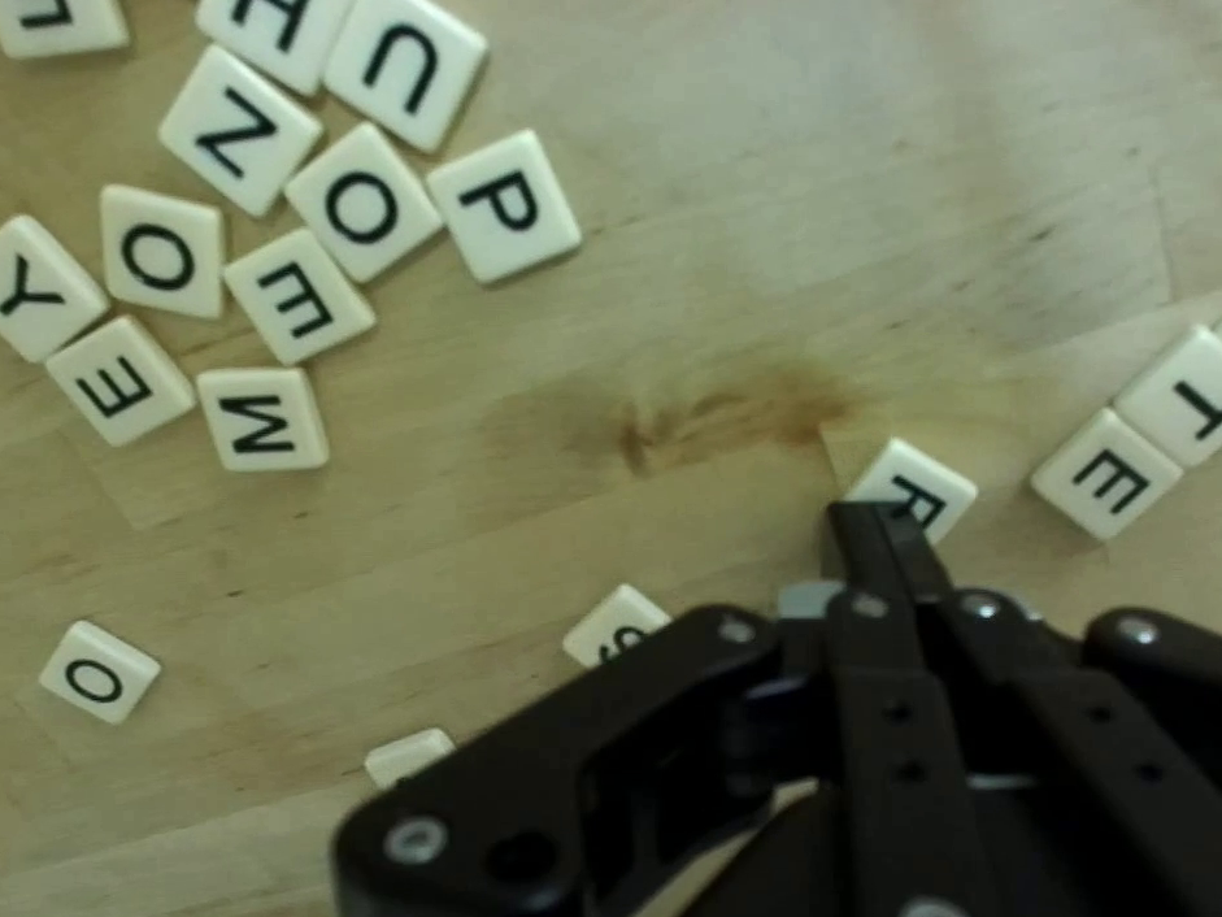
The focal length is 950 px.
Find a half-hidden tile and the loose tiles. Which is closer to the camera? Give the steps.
Half-hidden tile: at (607, 624), depth ~ 18.4 cm
Loose tiles: at (353, 209), depth ~ 14.9 cm
Compare the depths: 14.9 < 18.4
Closer: loose tiles
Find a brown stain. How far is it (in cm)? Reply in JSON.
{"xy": [749, 409], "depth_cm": 16.6}
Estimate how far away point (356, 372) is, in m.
0.167
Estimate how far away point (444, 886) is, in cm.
8.1
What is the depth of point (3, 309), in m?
0.160
